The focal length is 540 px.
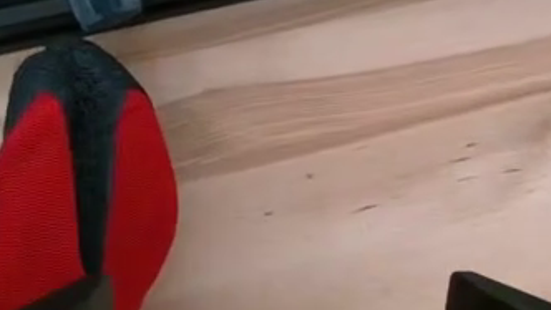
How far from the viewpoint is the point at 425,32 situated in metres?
0.232

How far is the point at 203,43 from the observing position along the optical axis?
0.219m

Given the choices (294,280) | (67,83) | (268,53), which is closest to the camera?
(67,83)

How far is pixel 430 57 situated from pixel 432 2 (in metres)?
0.025

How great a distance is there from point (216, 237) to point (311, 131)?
56 mm

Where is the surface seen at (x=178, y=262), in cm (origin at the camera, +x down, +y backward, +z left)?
(4.0, -19.5, 3.6)

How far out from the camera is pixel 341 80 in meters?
0.222

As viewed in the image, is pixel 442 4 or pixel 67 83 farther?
pixel 442 4

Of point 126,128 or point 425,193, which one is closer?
point 126,128

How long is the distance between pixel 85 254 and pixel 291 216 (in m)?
0.089

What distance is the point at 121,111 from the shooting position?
0.522 ft

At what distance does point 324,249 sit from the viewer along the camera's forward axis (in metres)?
0.203

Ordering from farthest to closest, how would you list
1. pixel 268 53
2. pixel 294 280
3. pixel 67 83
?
pixel 268 53 → pixel 294 280 → pixel 67 83

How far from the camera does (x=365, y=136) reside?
217 mm

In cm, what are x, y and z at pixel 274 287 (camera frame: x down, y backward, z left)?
(4.9, -19.7, 0.1)

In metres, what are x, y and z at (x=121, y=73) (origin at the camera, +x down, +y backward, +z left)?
(-0.025, -0.170, 0.049)

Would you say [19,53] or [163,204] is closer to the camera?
[163,204]

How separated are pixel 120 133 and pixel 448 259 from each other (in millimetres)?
132

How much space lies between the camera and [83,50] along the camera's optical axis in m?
0.167

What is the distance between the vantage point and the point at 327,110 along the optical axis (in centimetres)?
21.8

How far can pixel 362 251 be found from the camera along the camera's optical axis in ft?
0.671

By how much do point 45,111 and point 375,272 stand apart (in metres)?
0.131
